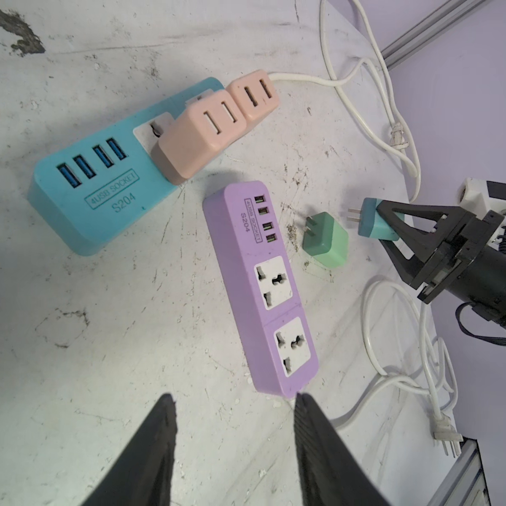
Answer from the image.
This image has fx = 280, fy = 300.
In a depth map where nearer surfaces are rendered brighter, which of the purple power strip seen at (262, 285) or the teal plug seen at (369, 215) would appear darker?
the teal plug
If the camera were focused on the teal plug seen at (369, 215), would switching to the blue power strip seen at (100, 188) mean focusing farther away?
no
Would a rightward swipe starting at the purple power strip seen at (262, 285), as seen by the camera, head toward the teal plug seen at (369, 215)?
yes
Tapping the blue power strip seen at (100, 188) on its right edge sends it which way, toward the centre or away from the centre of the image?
away from the centre
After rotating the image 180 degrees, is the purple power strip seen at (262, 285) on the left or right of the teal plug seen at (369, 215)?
right
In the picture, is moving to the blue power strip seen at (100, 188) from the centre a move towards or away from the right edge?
away from
